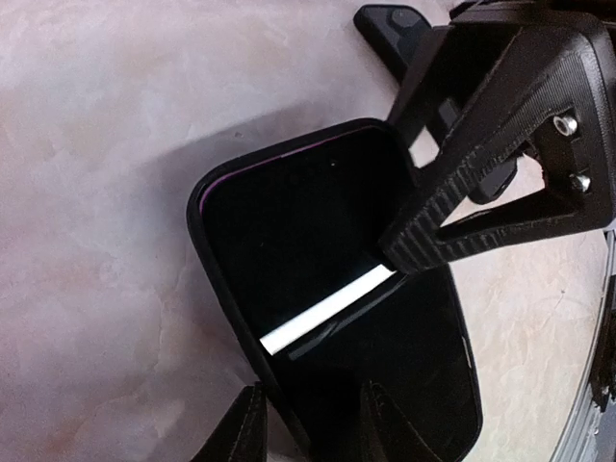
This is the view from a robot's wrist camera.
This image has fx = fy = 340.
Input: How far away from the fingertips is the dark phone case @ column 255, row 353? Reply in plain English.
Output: From the fingertips, the distance to the dark phone case @ column 255, row 353 comes to 0.9 inches.
